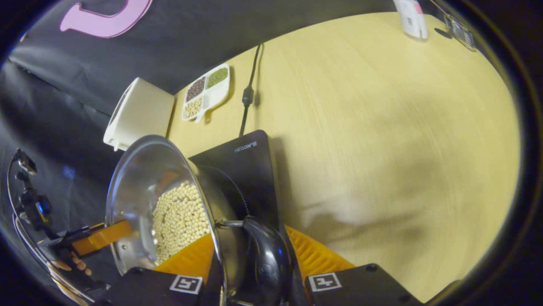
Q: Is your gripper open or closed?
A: My gripper is open, with its orange fingers apart.
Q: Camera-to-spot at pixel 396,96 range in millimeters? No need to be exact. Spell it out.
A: Two hundred one millimetres
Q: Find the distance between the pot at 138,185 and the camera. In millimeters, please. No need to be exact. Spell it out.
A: Two hundred thirty-one millimetres
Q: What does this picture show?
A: A metal pot holding pale, round bean-like pieces is tilted near a flat black appliance on a light wooden table, with a sectioned white tray and a white container behind it.
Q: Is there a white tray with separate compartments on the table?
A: Yes, there is a white tray with separate compartments.
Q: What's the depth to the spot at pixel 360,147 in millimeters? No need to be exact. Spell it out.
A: Two hundred nine millimetres
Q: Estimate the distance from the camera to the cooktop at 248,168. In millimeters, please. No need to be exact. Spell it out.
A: Two hundred twelve millimetres
